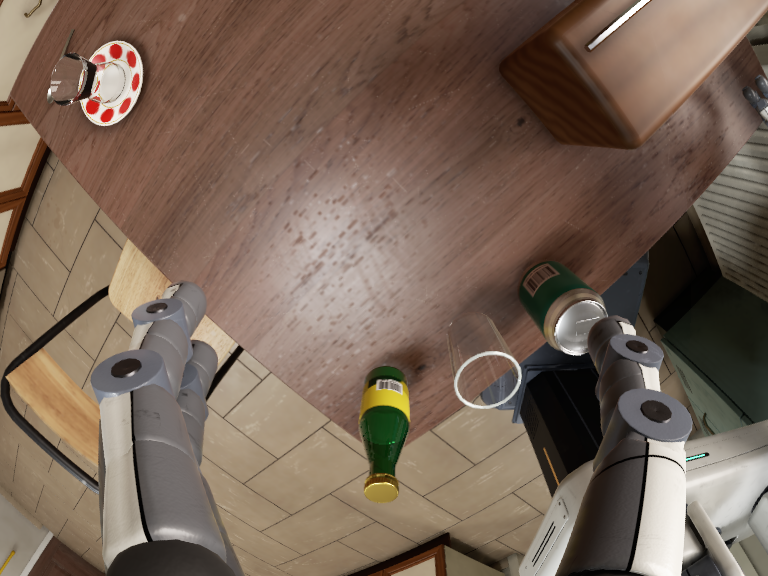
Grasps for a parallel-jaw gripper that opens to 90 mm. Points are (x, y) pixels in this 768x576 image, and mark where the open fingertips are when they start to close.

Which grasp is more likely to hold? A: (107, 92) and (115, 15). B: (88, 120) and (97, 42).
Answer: B

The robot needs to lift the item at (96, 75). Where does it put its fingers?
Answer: [[80, 118], [103, 41]]

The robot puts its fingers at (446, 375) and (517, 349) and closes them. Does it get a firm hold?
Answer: Yes

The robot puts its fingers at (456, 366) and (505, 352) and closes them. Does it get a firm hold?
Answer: No

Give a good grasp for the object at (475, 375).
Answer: [[442, 379], [522, 349]]

